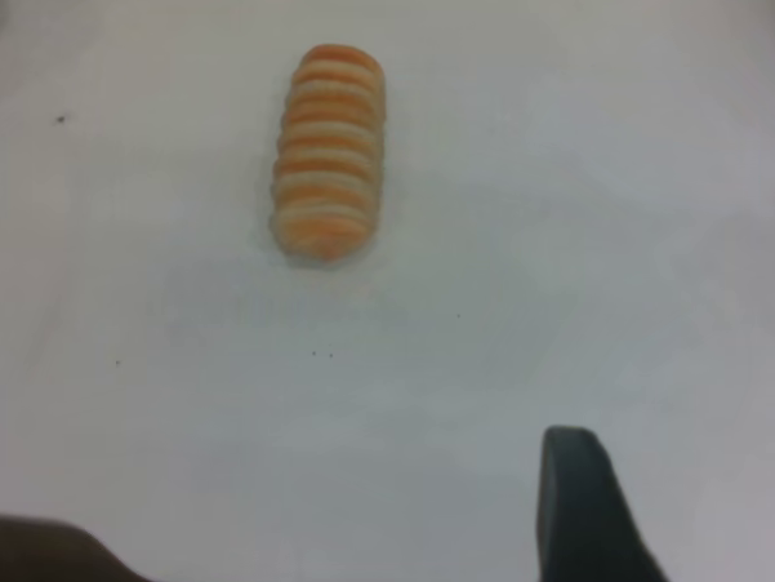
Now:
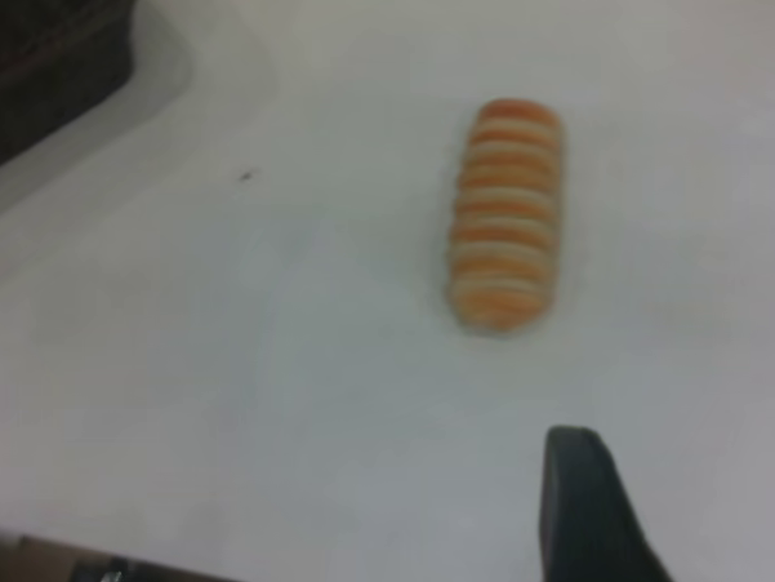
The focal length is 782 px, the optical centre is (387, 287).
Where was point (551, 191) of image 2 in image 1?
[373, 128]
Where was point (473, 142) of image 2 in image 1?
[298, 82]
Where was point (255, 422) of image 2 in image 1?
[72, 360]
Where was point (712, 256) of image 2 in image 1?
[519, 193]
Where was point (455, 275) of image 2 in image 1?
[280, 205]
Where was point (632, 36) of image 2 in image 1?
[445, 2]
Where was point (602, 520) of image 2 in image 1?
on the gripper
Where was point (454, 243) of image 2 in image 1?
[279, 176]
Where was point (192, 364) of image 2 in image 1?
[1, 305]
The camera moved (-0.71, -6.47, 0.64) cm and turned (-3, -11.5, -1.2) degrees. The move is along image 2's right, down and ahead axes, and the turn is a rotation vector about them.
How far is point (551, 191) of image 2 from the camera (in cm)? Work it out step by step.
Match in image 1: (373, 128)
Lens distortion: small
With the camera's turn undone = (373, 128) rotated by (3, 11.5, 1.2) degrees = (536, 83)
Shift in y = 83 - 191 = -108 px
Pixels from centre = 83 - 287 = -204 px
Depth = (focal length * move down - pixels from centre * move ahead) / shift = (782 * (-6.47) - (-204) * 0.64) / (-108) = (-5059.54 - (-130.56)) / (-108) = -4928.98 / (-108) = 45.6 cm
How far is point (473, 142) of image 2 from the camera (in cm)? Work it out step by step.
Match in image 1: (298, 82)
Lens distortion: small
With the camera's turn undone = (298, 82) rotated by (3, 11.5, 1.2) degrees = (460, 38)
Shift in y = 38 - 142 = -104 px
Pixels from centre = 38 - 287 = -249 px
Depth = (focal length * move down - pixels from centre * move ahead) / shift = (782 * (-6.47) - (-249) * 0.64) / (-104) = (-5059.54 - (-159.36)) / (-104) = -4900.18 / (-104) = 47.1 cm
